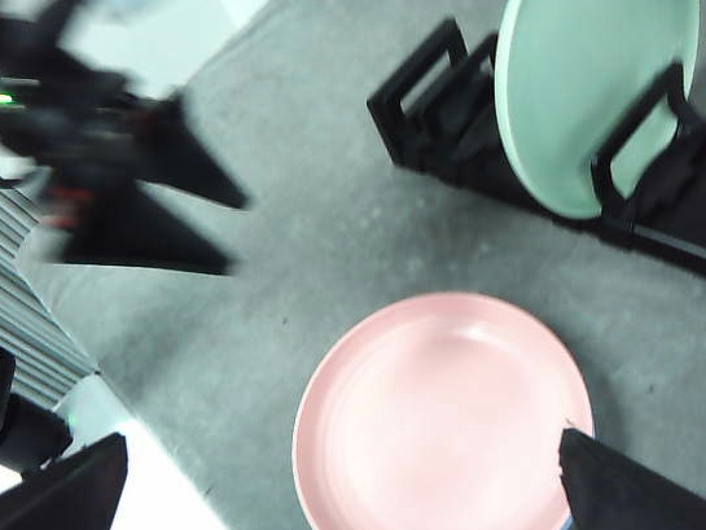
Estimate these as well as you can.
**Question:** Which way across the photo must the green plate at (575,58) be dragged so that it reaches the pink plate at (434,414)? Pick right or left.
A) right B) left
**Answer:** B

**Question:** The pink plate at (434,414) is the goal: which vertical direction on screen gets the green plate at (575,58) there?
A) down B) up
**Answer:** A

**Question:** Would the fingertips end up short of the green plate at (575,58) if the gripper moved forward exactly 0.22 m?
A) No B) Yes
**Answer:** B

